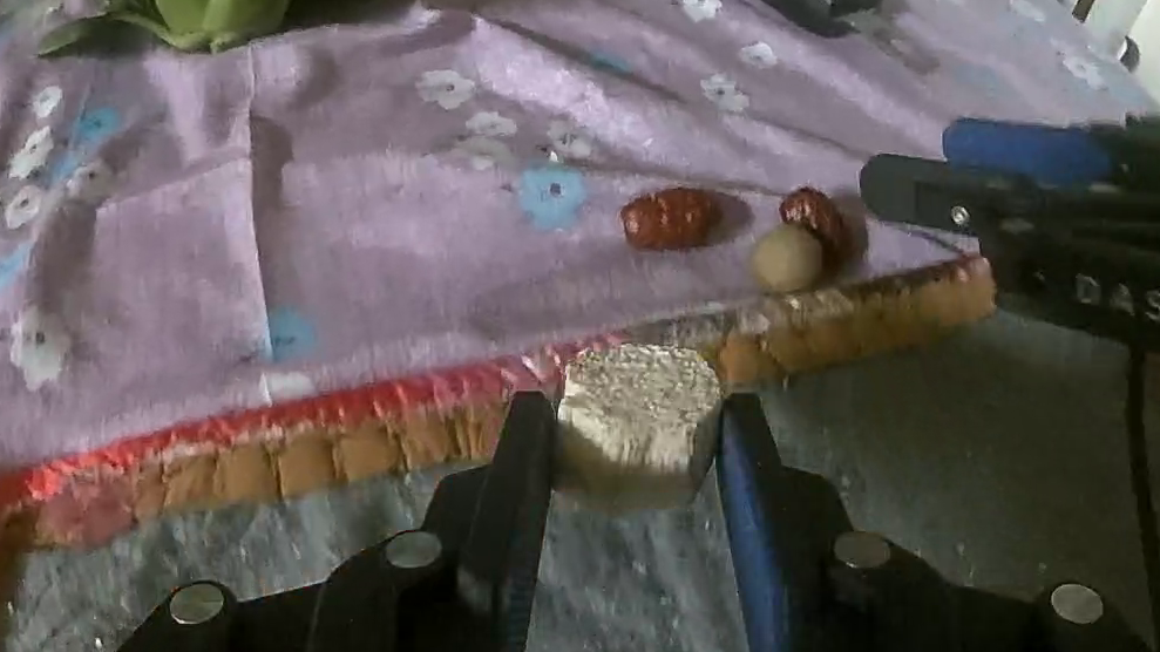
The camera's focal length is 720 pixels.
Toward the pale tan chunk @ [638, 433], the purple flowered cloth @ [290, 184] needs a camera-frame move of 114mm to the right, 49mm down and 109mm back.
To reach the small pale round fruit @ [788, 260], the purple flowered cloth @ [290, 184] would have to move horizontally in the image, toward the right.
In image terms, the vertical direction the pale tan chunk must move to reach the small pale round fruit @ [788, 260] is up.
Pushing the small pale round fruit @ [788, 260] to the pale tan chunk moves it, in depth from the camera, closer
